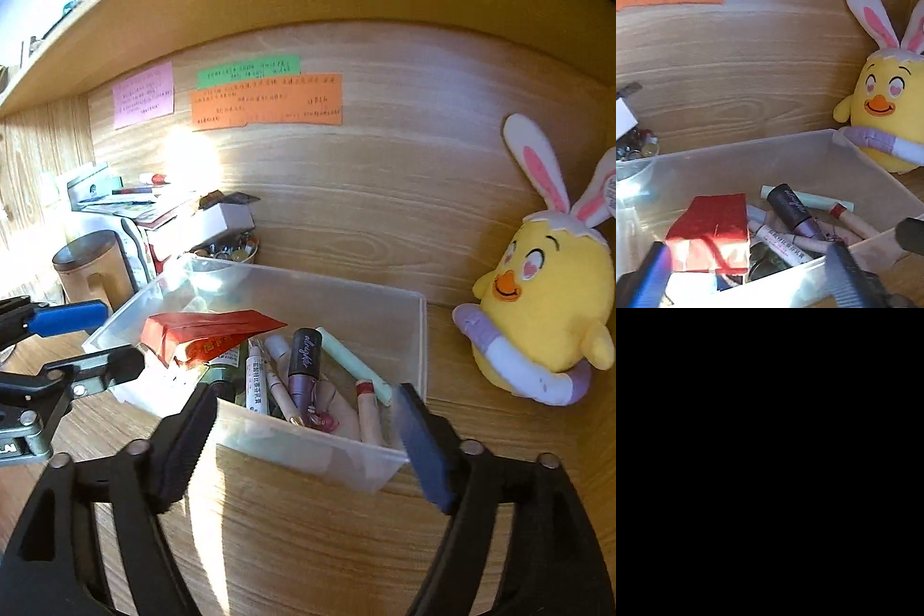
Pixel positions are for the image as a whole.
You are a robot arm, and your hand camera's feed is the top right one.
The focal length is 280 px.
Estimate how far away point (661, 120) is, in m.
0.351
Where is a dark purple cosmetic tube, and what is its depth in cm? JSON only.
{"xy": [794, 211], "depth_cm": 25.7}
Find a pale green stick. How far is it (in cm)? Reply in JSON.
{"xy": [822, 202], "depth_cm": 30.4}
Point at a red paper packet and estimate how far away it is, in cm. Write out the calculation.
Position in the image: (711, 231)
Edge pixels: (664, 239), (749, 234)
Span in pixels = √((749 − 664)² + (239 − 234)²) = 85 px
True span ≈ 5.6 cm
Depth = focal length × true span / span in pixels = 280 × 5.6 / 85 = 18.4 cm
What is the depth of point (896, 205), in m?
0.244
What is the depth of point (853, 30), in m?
0.367
